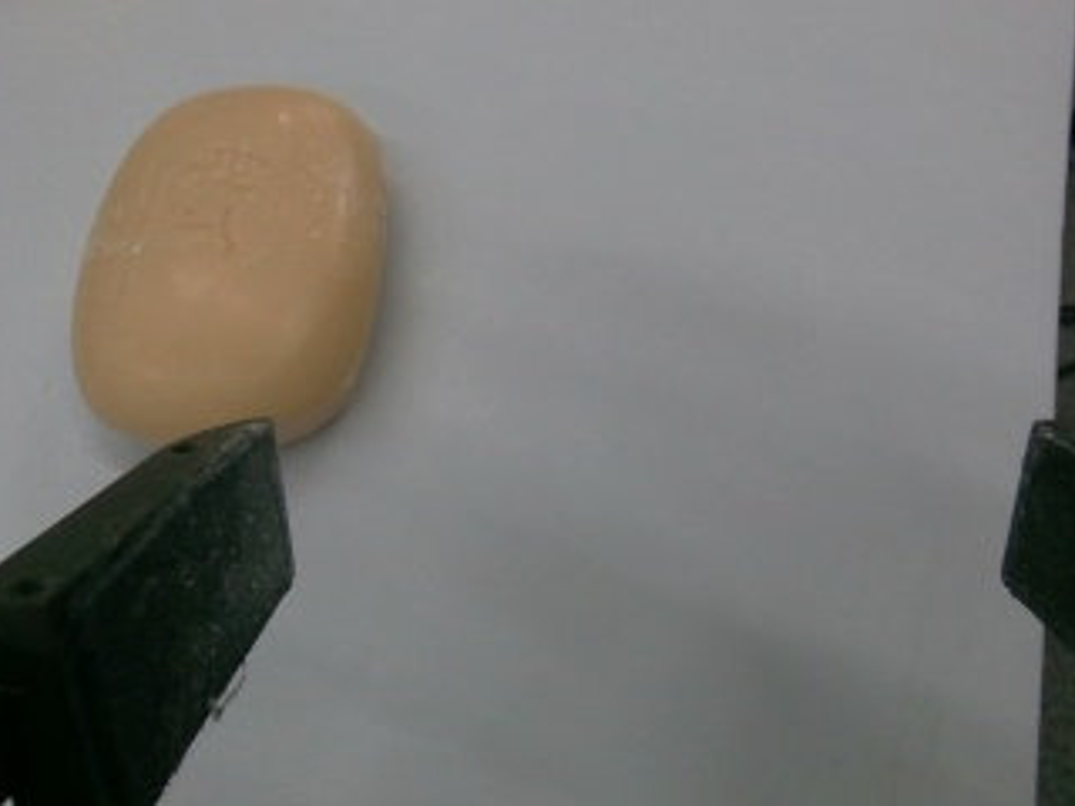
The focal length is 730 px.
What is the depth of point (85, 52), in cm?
20.1
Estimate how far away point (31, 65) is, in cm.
19.8
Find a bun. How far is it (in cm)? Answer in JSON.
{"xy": [233, 260], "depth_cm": 13.4}
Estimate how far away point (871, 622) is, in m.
0.130
